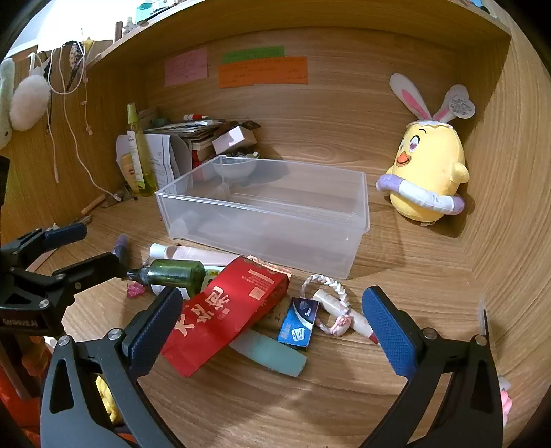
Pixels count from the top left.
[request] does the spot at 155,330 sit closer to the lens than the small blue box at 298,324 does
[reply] yep
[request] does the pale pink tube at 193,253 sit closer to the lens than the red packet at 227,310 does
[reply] nope
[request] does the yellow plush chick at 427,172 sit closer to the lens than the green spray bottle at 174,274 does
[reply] nope
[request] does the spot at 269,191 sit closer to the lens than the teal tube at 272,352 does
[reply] nope
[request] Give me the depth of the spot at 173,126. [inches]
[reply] 15 inches
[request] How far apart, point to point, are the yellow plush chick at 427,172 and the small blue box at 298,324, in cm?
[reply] 27 centimeters
